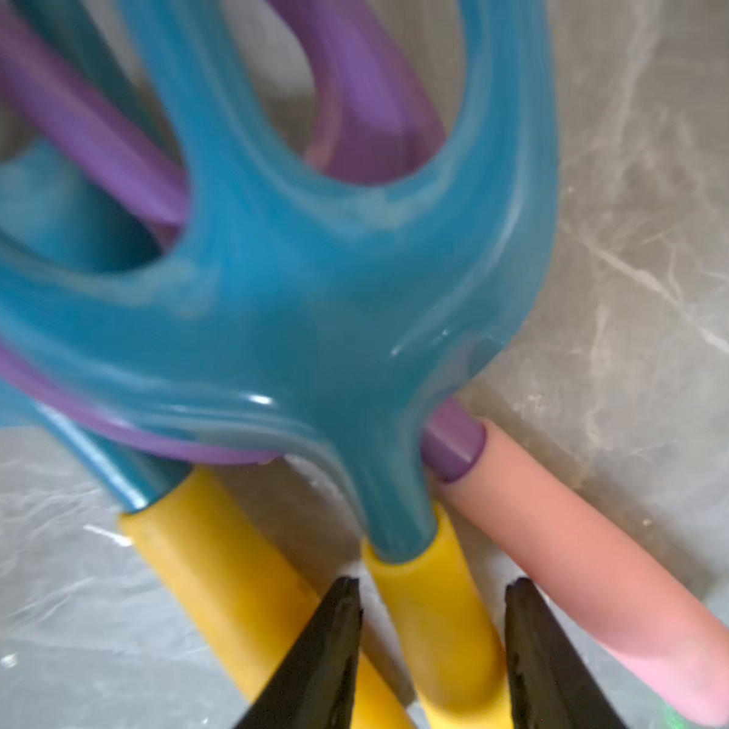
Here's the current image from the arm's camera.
Prompt: How far is it from the fingertips to the yellow handle at <448, 633>?
Options: 7.7 centimetres | 16.3 centimetres | 1.7 centimetres | 3.7 centimetres
Response: 1.7 centimetres

